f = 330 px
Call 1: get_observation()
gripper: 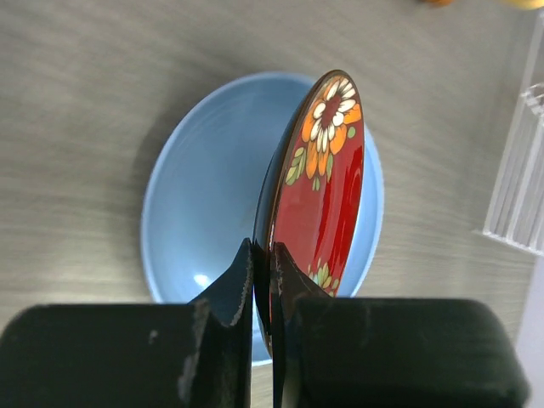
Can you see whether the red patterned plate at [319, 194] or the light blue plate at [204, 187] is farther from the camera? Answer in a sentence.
In this photo, of the red patterned plate at [319, 194] and the light blue plate at [204, 187], the more distant one is the light blue plate.
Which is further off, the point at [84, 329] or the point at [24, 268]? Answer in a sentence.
Of the point at [84, 329] and the point at [24, 268], the camera is farther from the point at [24, 268].
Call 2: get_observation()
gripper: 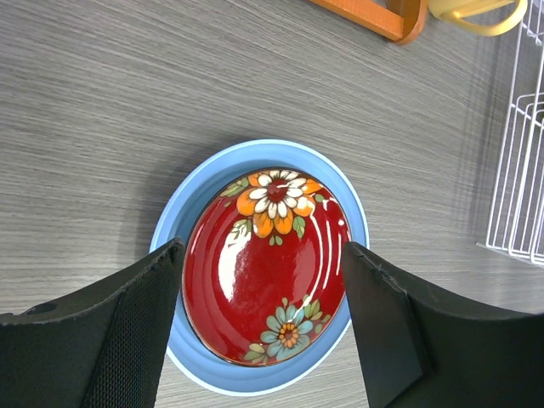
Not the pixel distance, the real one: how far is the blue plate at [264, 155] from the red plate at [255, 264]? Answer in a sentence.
In the real scene, the blue plate at [264, 155] and the red plate at [255, 264] are separated by 84mm, point to point.
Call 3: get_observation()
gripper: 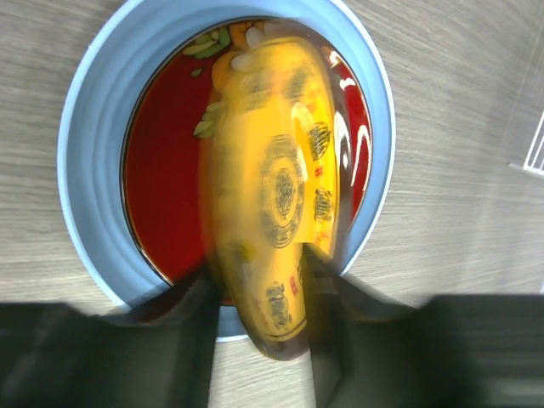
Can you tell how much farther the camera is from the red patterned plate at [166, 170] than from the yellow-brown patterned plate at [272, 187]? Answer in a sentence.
Along the viewing axis, the red patterned plate at [166, 170] lies beyond the yellow-brown patterned plate at [272, 187] by 31mm.
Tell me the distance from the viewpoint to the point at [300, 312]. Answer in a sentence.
The depth of the point at [300, 312] is 135mm.
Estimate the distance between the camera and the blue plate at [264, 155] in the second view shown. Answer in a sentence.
The depth of the blue plate at [264, 155] in the second view shown is 252mm.
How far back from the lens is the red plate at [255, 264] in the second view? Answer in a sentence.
The camera is separated from the red plate at [255, 264] in the second view by 263mm.
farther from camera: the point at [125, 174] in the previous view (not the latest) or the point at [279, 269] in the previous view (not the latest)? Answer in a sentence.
Checking the point at [125, 174] in the previous view (not the latest) against the point at [279, 269] in the previous view (not the latest), the farther from the camera turns out to be the point at [279, 269] in the previous view (not the latest).
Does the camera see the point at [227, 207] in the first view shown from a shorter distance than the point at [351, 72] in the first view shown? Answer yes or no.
yes
